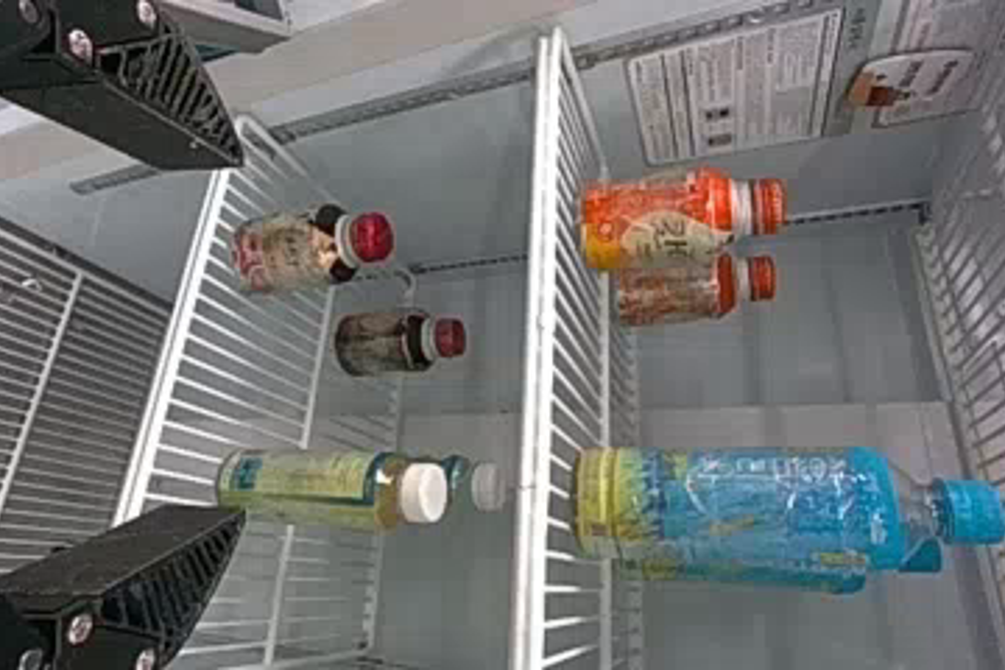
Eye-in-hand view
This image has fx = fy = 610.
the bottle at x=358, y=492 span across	5.1 cm
